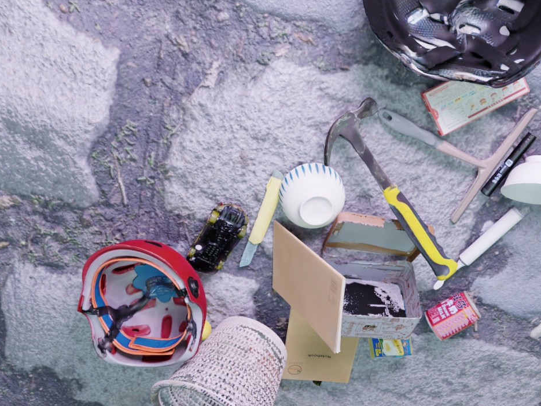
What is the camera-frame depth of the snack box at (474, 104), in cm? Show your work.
Edge pixels: (434, 123), (524, 78)
Real span across the line of sight: about 16.1 cm
Apparent span = sqrt((524 - 434)^2 + (123 - 78)^2) = 101 px
Focal length: about 530 px
Depth = focal length * real span / apparent span = 530 * 16.1 / 101 = 84.5 cm
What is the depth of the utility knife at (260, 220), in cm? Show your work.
Edge pixels: (279, 171), (246, 266)
Real span across the line of sight: about 18.0 cm
Apparent span = sqrt((279 - 246)^2 + (266 - 171)^2) = 101 px
Depth = focal length * real span / apparent span = 530 * 18.0 / 101 = 94.5 cm
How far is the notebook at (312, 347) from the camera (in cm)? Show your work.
Edge pixels: (285, 341), (356, 351)
Real span across the line of sight: about 14.4 cm
Apparent span = sqrt((356 - 285)^2 + (351 - 341)^2) = 72 px
Depth = focal length * real span / apparent span = 530 * 14.4 / 72 = 106.0 cm
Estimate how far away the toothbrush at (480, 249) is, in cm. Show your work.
Edge pixels: (433, 288), (520, 210)
Real span across the line of sight: about 22.3 cm
Apparent span = sqrt((520 - 433)^2 + (288 - 210)^2) = 117 px
Depth = focal length * real span / apparent span = 530 * 22.3 / 117 = 101.0 cm
